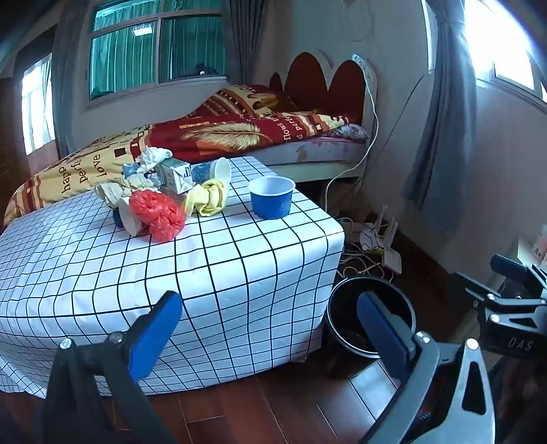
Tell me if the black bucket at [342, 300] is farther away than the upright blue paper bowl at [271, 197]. Yes
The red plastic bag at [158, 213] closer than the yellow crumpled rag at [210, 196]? Yes
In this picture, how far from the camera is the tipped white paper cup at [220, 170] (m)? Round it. 0.45 m
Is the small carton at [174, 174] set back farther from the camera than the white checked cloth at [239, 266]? Yes
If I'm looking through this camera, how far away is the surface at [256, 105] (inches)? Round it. 54 in
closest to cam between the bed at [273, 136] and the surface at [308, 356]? The surface at [308, 356]
